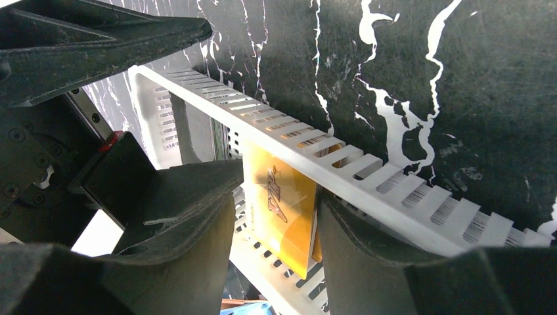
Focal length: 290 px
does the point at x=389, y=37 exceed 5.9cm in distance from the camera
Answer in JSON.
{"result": true}
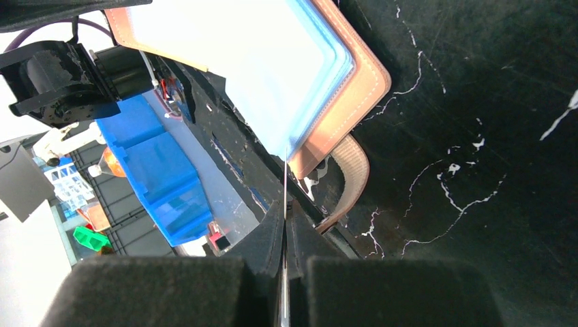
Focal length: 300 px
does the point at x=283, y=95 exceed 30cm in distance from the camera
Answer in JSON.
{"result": false}
